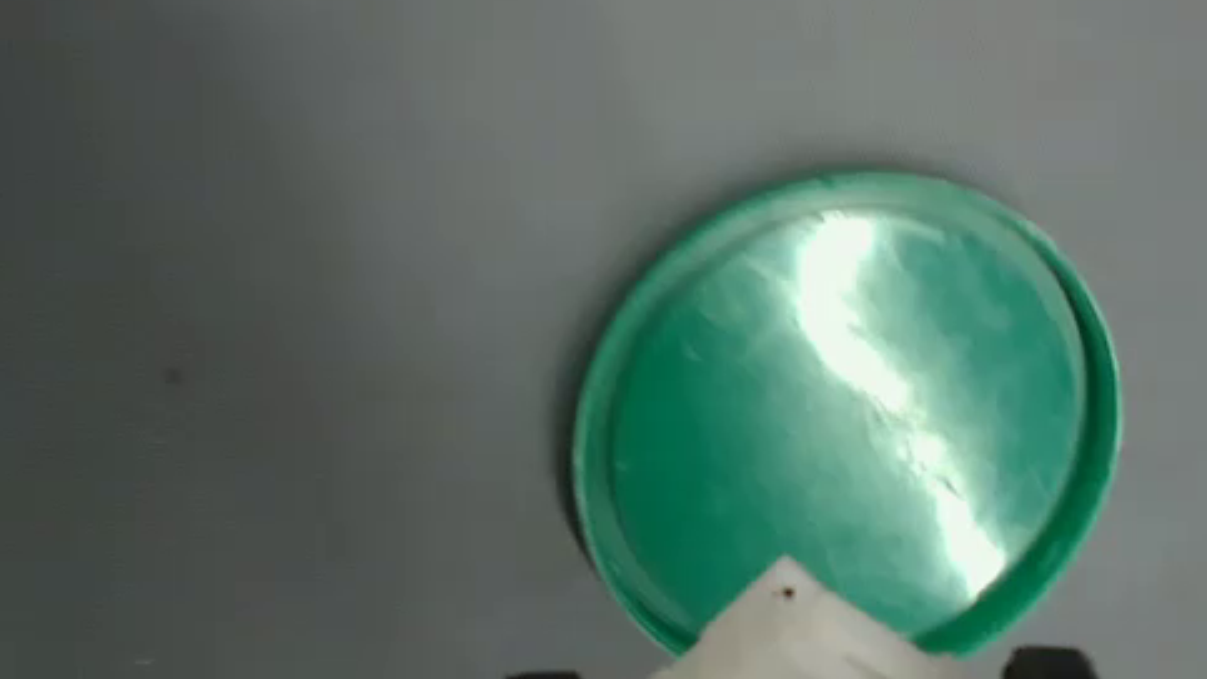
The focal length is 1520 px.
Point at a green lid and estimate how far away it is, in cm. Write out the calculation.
Location: (857, 379)
Endpoints: (579, 412), (1118, 412)
Apparent size = 1118 - 579 = 539 px
Actual size ≈ 8.5 cm
Depth = focal length · actual size / apparent size = 1520 · 8.5 / 539 = 24.0 cm
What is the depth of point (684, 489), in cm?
23.5
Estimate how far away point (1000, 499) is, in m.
0.244
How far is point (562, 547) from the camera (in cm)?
23.8
